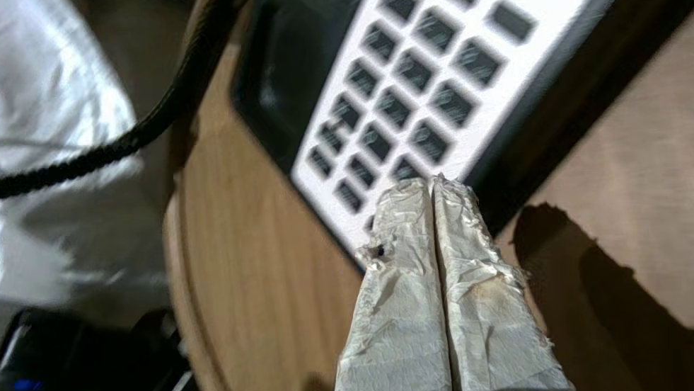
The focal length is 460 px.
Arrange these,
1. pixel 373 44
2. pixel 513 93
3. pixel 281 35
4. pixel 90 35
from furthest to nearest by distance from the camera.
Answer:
1. pixel 90 35
2. pixel 281 35
3. pixel 373 44
4. pixel 513 93

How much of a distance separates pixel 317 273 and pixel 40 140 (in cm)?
37.6

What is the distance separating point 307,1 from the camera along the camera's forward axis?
200mm

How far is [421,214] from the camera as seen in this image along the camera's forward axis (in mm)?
102

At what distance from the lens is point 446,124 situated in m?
0.15

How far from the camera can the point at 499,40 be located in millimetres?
135

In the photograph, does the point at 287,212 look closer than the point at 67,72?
Yes

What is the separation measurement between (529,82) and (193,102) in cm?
27.7

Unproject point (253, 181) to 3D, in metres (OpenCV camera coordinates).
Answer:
(-0.058, -0.008, 0.297)

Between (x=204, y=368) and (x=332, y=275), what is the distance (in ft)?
0.44

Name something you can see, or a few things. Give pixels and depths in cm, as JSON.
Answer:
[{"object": "blue light", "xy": [20, 382], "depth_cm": 44.0}, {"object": "keys", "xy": [402, 98], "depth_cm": 16.4}]

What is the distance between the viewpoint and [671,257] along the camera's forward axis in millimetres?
138

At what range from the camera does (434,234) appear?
10.2 centimetres

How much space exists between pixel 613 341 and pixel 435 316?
0.11m

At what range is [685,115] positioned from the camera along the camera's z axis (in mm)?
137

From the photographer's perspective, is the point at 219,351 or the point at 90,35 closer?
the point at 219,351

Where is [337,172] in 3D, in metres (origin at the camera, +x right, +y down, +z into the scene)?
(-0.004, -0.009, 0.195)

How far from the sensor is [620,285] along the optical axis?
0.488 feet
